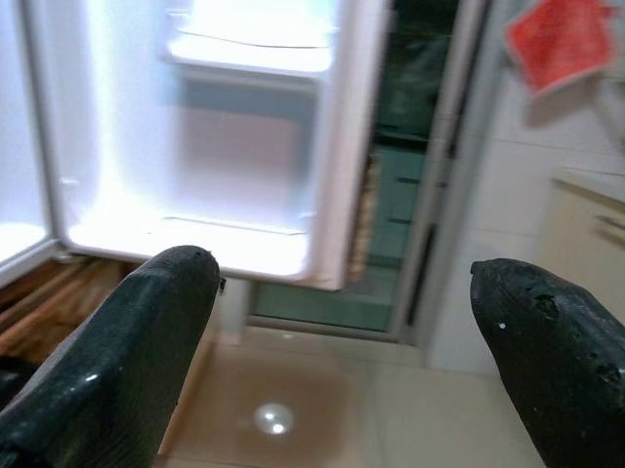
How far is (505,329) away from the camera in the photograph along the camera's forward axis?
8.4cm

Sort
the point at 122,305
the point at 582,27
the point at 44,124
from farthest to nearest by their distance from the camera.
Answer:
the point at 582,27
the point at 44,124
the point at 122,305

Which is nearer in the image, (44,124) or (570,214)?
(44,124)

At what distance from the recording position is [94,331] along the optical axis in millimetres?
61

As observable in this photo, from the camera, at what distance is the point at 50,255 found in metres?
0.511

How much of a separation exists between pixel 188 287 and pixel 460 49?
1.158 m

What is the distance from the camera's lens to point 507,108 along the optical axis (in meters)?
1.007

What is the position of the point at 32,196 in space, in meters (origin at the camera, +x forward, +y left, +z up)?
(0.509, 0.360, 0.043)

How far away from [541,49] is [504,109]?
15.0 centimetres

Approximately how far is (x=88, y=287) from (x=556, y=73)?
106.0cm

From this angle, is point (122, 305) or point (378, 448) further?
point (378, 448)

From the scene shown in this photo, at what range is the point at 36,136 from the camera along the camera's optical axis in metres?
0.481

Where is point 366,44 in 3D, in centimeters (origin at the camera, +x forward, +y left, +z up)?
(43.9, -5.9, 20.6)

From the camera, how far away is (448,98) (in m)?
1.087

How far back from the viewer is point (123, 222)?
1.910ft

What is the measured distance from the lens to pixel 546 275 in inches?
3.05

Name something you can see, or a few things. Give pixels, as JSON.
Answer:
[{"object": "dark glass door", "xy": [420, 166]}]

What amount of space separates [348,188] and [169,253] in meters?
0.418
